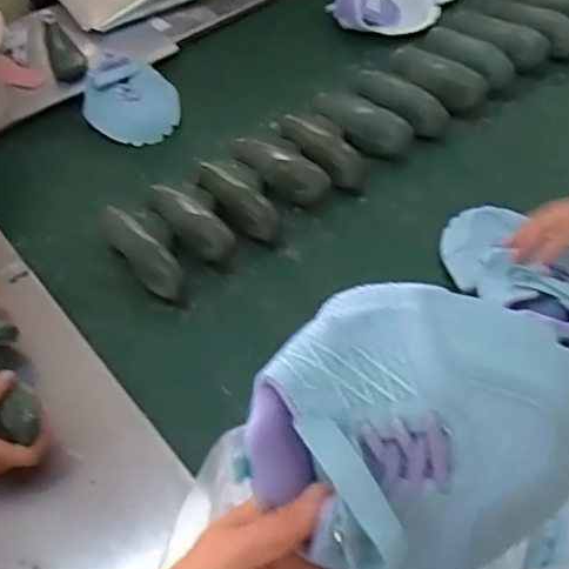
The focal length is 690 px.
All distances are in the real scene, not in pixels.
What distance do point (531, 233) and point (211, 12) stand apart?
77.5 centimetres

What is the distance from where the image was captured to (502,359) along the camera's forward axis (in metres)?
0.316

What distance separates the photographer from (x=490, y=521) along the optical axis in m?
0.328

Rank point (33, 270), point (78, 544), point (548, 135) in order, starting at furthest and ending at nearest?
1. point (548, 135)
2. point (33, 270)
3. point (78, 544)

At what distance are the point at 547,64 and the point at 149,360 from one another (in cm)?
78.4

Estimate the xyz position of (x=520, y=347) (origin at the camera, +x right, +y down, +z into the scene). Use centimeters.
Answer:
(10.6, 2.8, 31.7)

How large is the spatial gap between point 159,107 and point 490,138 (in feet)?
1.656

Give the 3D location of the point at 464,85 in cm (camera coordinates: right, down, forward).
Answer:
(26.7, -29.6, 105.3)

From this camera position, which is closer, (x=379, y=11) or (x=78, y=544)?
(x=78, y=544)

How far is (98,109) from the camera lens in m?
1.077

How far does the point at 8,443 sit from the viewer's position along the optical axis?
0.663m

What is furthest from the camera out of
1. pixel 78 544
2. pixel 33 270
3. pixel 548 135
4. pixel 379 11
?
pixel 379 11

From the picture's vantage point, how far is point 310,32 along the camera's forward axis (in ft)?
3.981

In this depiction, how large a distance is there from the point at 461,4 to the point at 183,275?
754 millimetres

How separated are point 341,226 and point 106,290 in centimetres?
32.7

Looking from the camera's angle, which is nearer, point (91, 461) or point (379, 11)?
point (91, 461)

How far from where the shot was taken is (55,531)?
66.1cm

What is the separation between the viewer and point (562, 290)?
0.753 m

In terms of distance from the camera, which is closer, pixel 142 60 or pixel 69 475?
pixel 69 475

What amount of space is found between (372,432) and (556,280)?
0.503m

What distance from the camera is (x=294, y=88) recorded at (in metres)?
1.129

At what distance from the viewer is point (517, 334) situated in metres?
0.318

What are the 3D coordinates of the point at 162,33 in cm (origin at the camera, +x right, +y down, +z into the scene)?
(-21.6, -44.4, 122.9)
